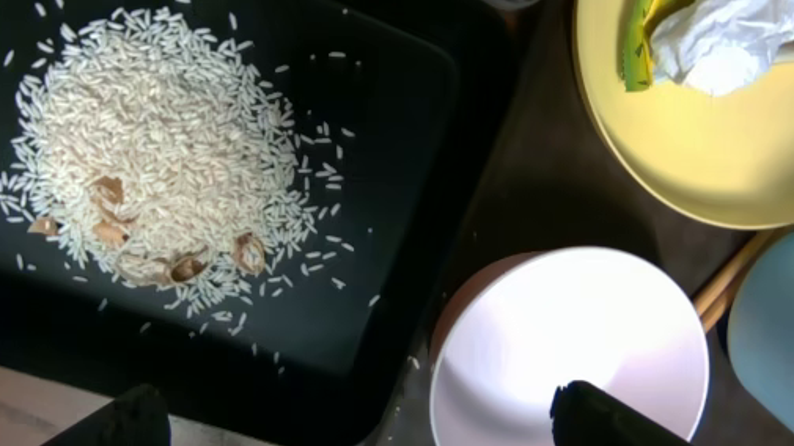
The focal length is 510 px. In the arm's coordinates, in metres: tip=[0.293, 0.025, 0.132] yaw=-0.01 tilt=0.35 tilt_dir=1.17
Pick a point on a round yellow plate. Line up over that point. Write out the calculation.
Round yellow plate: pixel (742, 157)
Where the gripper would land: (313, 264)
Offset right in the picture ≈ 0.208 m
Offset up in the picture ≈ 0.051 m
Picture right, in the arm's axes = (cos(yaw), sin(yaw)) = (cos(-0.01), sin(-0.01)) = (1.000, -0.010)
Picture up, in the arm's axes = (-sin(yaw), cos(yaw)) = (0.010, 1.000)
Move = offset right * picture right + offset up * picture up = 0.208 * (1.000, -0.010) + 0.051 * (0.010, 1.000) = (0.209, 0.049) m
Goal = tip + move = (0.293, 0.025) + (0.209, 0.049) = (0.502, 0.074) m
Distance to move = sqrt(0.209^2 + 0.049^2) = 0.215 m
Already lined up (within 0.02 m)? 0.215 >= 0.02, so no
